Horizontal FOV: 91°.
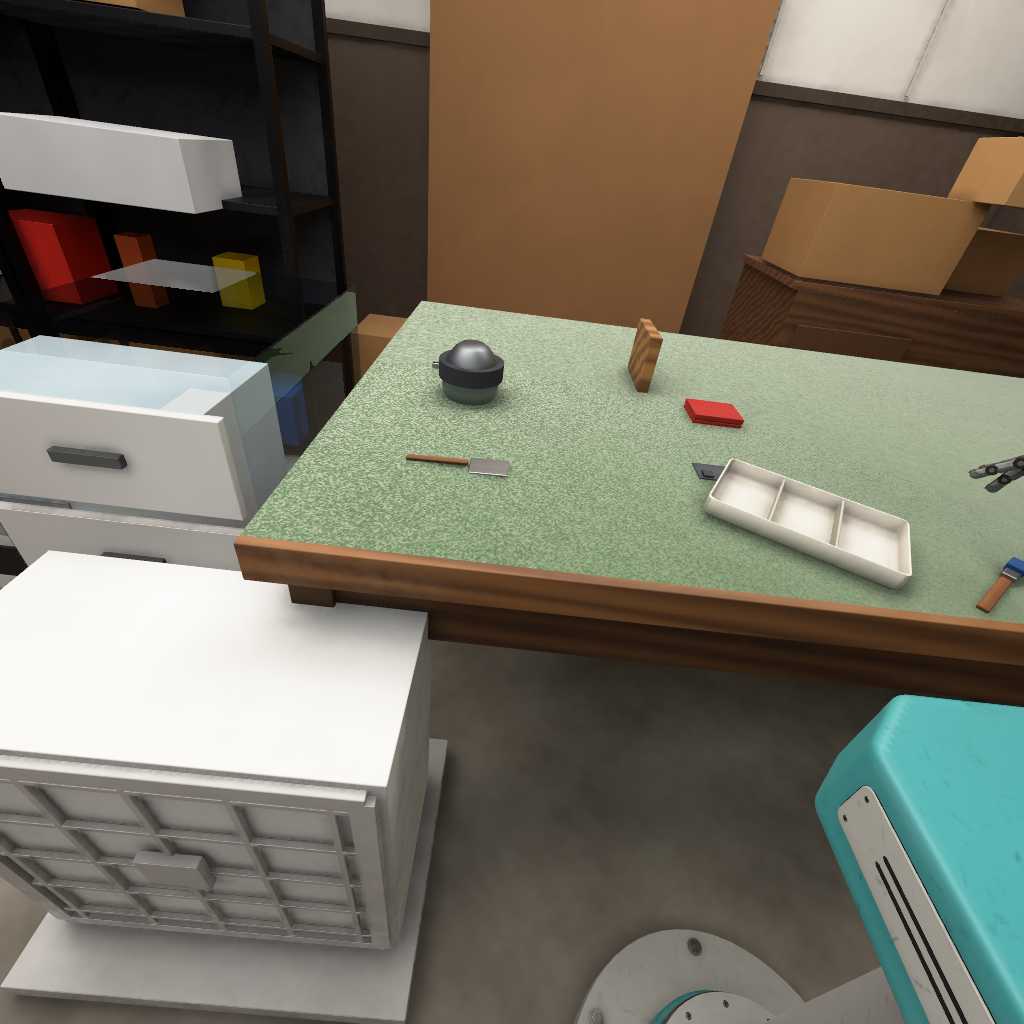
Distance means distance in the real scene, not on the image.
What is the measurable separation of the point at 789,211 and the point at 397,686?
2.365 metres

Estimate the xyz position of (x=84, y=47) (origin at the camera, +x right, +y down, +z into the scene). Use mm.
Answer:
(-1497, -1626, 1740)

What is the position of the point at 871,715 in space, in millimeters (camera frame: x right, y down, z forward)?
(1008, 571, 1394)

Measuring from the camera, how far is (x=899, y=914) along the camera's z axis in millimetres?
263

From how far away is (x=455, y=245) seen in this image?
8.370 feet

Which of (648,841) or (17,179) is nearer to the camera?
(648,841)

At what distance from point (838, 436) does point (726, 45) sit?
207.9cm

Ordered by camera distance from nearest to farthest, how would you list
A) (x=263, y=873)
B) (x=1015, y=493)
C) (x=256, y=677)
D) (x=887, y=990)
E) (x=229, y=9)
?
(x=887, y=990) → (x=256, y=677) → (x=263, y=873) → (x=1015, y=493) → (x=229, y=9)

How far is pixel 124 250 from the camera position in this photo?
1.774m

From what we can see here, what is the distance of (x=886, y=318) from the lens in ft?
6.328

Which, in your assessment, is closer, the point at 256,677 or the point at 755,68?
the point at 256,677

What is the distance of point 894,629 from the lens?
24.13 inches

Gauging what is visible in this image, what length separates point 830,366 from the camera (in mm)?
1431

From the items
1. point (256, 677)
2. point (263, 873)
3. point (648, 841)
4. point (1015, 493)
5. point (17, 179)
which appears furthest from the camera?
point (17, 179)

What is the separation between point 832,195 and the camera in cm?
173.2

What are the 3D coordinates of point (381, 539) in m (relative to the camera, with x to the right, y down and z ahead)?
(-0.160, 0.034, 0.611)

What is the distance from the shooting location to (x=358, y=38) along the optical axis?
231.2 centimetres

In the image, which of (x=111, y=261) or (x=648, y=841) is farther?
(x=111, y=261)

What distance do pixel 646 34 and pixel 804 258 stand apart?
3.869 ft

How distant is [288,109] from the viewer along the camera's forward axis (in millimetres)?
1817

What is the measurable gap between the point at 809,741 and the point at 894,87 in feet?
9.738

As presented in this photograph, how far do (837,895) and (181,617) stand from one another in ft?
4.395

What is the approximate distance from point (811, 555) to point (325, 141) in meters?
2.168
